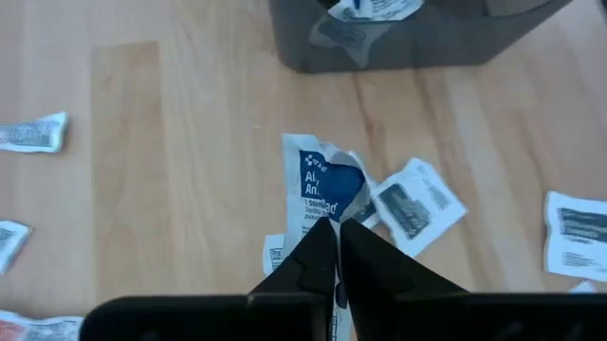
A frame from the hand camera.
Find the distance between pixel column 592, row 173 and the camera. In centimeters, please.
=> It's 22.3 centimeters away.
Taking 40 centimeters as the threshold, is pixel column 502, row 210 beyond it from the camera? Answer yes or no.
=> No.
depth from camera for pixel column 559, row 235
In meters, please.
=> Somewhere near 0.207 meters.
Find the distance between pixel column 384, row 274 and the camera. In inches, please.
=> Estimated at 2.6 inches.
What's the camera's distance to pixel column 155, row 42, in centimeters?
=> 22.7 centimeters, roughly.
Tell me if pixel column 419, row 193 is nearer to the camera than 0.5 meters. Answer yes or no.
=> Yes.
